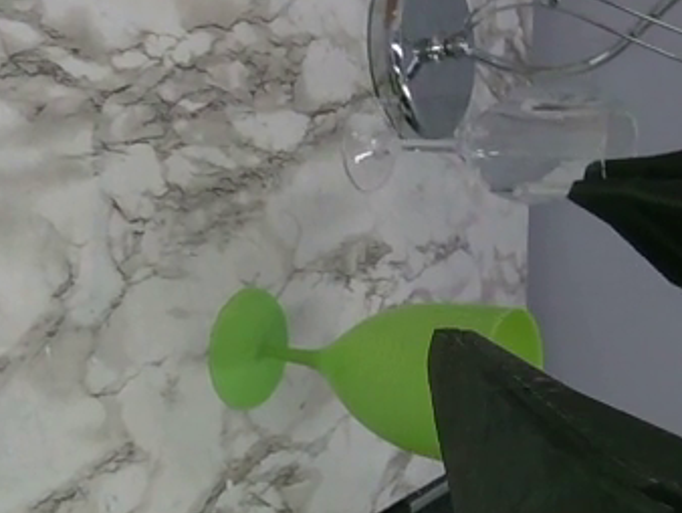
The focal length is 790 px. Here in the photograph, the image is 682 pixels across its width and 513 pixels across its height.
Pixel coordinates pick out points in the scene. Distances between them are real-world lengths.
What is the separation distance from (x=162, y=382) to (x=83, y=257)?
89mm

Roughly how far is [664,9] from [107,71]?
0.37 meters

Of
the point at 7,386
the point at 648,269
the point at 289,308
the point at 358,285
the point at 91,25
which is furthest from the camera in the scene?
the point at 648,269

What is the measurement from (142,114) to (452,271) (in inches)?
15.50

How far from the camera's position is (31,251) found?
35.0 cm

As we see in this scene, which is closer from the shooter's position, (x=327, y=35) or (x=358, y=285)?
(x=327, y=35)

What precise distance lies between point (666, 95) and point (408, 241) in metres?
0.35

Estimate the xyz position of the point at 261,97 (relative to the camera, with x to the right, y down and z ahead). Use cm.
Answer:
(-5.0, -9.8, 48.6)

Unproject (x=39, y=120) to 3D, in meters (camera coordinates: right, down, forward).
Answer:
(-0.139, -0.063, 0.351)

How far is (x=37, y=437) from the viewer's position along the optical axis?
35.8 centimetres

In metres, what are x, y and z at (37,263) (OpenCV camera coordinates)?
(-0.141, 0.003, 0.353)

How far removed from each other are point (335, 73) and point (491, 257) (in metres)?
0.31

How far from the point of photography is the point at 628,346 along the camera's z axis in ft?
2.81

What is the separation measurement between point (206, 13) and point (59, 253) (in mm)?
168

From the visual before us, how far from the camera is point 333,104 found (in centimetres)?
55.4

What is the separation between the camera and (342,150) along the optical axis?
56.5cm

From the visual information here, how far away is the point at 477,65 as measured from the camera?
749 mm

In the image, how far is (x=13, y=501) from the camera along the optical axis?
1.141 feet

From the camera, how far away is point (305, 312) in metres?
0.54

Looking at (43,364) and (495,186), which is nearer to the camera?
(43,364)

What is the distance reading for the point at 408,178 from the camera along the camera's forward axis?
0.65 m

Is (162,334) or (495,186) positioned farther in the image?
(495,186)

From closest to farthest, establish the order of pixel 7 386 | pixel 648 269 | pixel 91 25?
pixel 7 386 → pixel 91 25 → pixel 648 269
